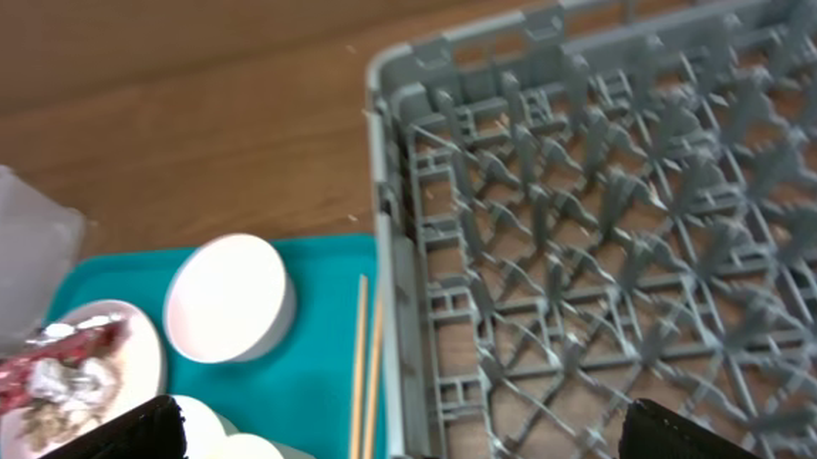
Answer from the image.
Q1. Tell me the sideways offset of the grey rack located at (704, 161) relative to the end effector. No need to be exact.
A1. From here, 19 centimeters to the right.

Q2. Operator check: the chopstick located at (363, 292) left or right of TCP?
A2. It's left for the chopstick located at (363, 292).

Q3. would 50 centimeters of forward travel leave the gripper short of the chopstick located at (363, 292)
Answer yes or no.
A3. no

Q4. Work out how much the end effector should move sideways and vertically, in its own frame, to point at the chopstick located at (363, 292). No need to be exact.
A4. Go 4 centimeters to the left and 13 centimeters down.

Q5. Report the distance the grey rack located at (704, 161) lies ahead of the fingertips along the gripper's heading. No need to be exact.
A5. I'd say 21 centimeters.

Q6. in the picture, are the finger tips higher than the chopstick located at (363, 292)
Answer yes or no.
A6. No.

